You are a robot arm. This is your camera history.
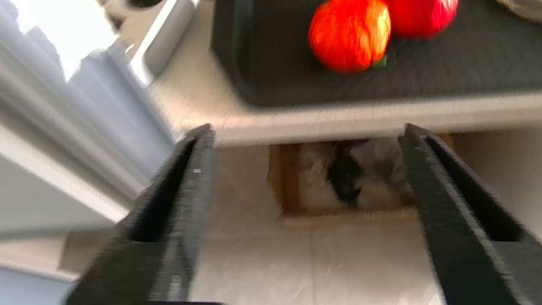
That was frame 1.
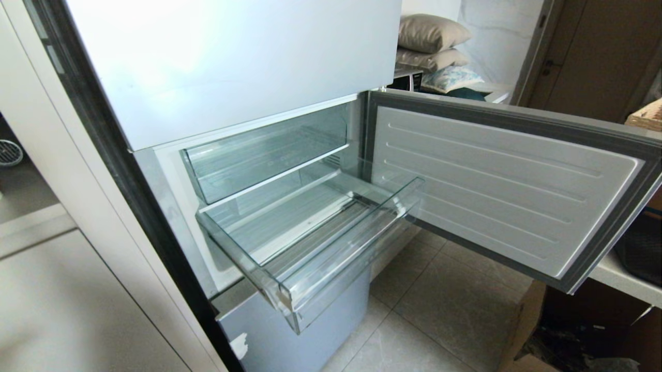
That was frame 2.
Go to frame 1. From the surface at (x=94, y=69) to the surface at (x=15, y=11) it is 60 mm.
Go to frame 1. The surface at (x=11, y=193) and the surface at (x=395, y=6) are 363 mm apart.
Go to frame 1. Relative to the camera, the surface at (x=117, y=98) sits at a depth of 260 mm.
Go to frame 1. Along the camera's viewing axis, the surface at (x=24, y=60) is 186 mm out.
